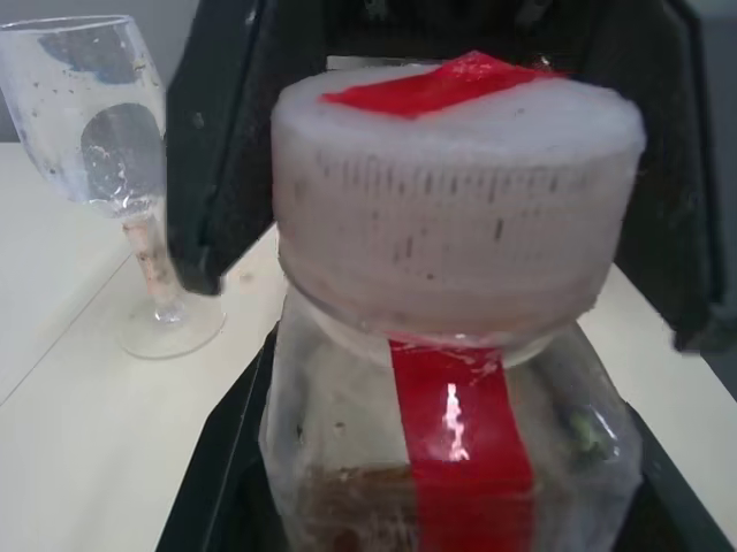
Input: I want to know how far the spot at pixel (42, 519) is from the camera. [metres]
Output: Its depth is about 0.201 metres.
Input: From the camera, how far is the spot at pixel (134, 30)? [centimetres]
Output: The spot at pixel (134, 30) sits about 19.2 centimetres away.
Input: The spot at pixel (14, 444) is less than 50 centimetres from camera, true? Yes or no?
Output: Yes
